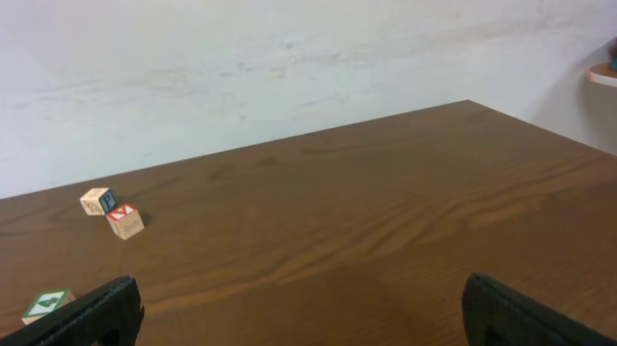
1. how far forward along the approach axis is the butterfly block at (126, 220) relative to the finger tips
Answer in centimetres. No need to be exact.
That'd be 29 centimetres.
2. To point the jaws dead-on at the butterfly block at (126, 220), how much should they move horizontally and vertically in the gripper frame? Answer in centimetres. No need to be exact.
You'd move 22 centimetres left and 15 centimetres down.
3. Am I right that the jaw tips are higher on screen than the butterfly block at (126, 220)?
No.
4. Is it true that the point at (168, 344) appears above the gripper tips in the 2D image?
No.
